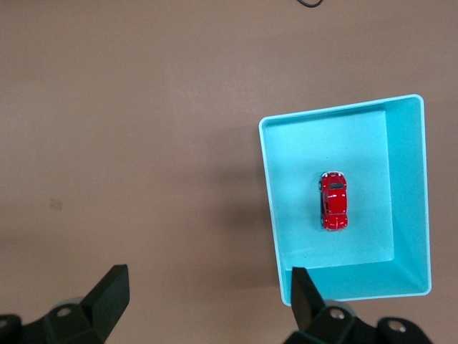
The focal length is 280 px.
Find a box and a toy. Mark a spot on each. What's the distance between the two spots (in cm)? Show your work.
Box: pixel (409, 201), depth ≈ 45.9 cm
Toy: pixel (333, 201), depth ≈ 49.5 cm
Difference in the image plane ≈ 11.4 cm
Depth difference = 49.5 − 45.9 = 3.6 cm
Distance = √(difference in the image plane² + depth difference²) = √(11.4² + 3.6²) = 12.0 cm
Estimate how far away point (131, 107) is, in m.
0.54
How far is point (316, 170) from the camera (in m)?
0.53
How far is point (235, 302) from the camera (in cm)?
58.6
